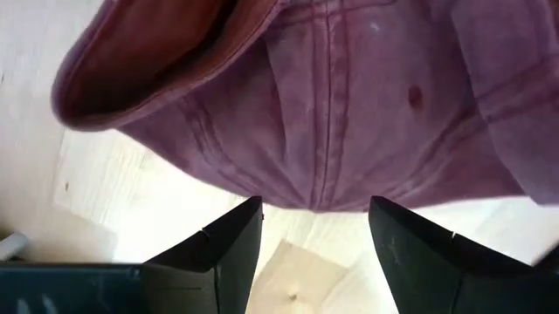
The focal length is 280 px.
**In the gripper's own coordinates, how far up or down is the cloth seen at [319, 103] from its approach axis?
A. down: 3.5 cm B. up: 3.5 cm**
B.

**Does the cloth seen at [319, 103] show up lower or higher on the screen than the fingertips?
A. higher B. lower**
A.

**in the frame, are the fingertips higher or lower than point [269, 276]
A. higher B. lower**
A.

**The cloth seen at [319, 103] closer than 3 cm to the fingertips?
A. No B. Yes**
A.

